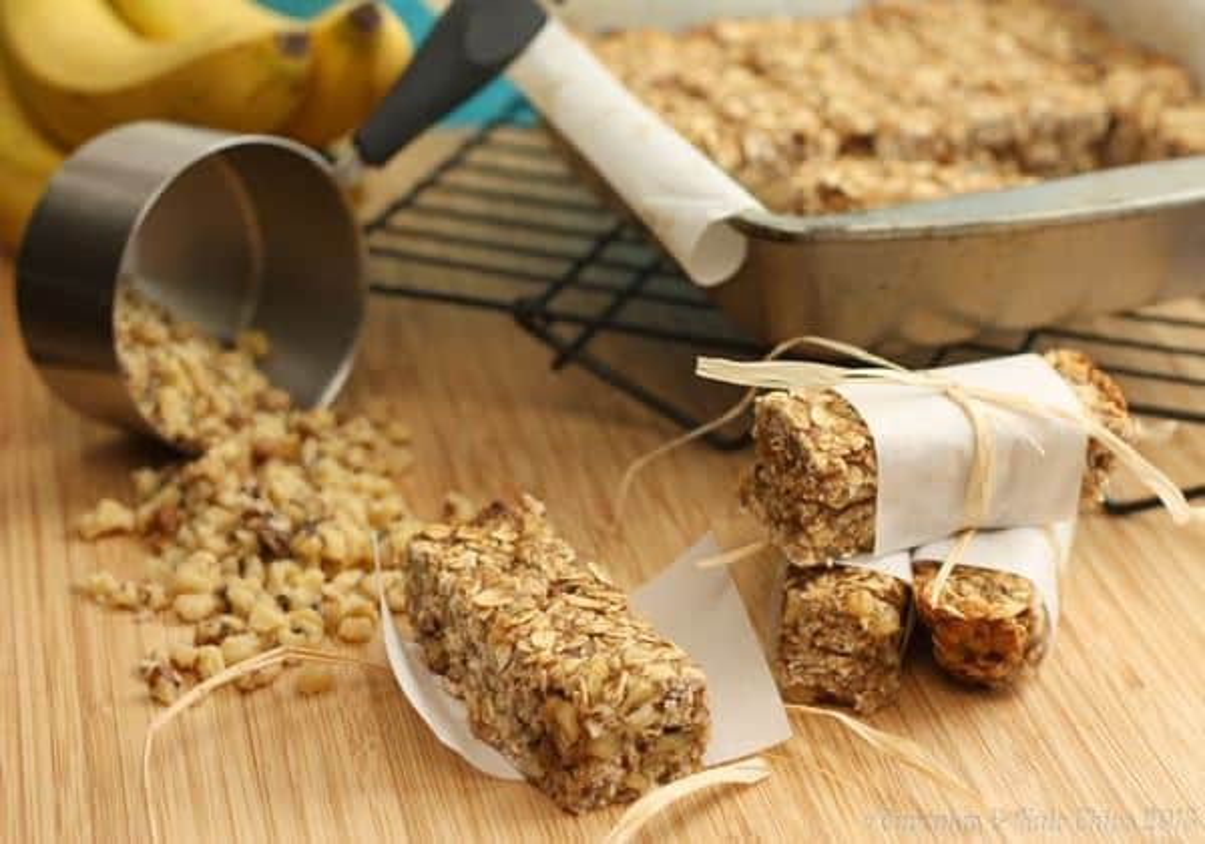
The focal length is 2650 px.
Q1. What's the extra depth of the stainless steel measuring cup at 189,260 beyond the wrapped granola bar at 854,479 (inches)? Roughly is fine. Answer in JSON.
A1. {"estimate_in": 6}

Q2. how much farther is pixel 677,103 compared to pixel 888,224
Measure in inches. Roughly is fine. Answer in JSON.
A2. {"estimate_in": 5}

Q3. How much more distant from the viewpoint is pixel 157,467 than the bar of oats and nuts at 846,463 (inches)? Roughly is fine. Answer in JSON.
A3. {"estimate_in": 4}

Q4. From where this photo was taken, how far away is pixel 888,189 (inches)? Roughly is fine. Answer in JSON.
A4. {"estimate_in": 28}

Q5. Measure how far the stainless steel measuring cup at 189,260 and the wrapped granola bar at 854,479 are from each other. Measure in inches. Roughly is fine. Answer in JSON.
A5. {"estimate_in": 10}

